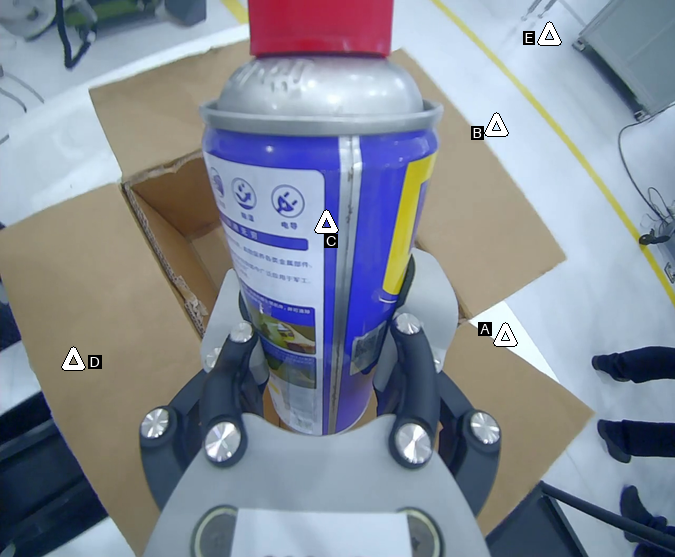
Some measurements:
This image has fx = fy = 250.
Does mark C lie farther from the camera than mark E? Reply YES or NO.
NO
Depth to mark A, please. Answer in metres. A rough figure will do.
0.45 m
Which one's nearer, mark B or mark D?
mark D
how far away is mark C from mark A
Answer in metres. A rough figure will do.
0.51 m
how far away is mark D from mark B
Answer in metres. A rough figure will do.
2.05 m
